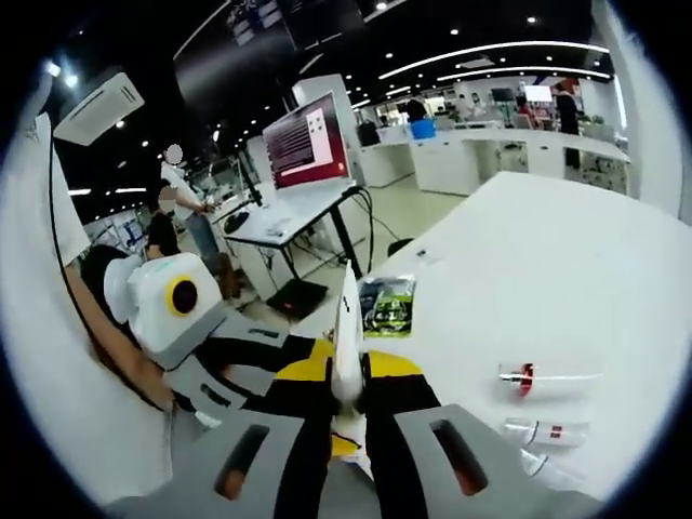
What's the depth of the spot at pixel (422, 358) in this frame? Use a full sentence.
Relative to the camera, the spot at pixel (422, 358) sits at a depth of 11.7 inches.
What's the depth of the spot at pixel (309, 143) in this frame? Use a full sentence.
Relative to the camera, the spot at pixel (309, 143) sits at a depth of 21.7 inches.
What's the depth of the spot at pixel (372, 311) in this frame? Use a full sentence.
Relative to the camera, the spot at pixel (372, 311) sits at a depth of 16.2 inches.
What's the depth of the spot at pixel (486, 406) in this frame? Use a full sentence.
Relative to the camera, the spot at pixel (486, 406) sits at a depth of 7.8 inches.
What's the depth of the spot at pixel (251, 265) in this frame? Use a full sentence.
Relative to the camera, the spot at pixel (251, 265) sits at a depth of 66.6 inches.
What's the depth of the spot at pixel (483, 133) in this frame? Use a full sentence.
Relative to the camera, the spot at pixel (483, 133) sits at a depth of 85.4 inches.
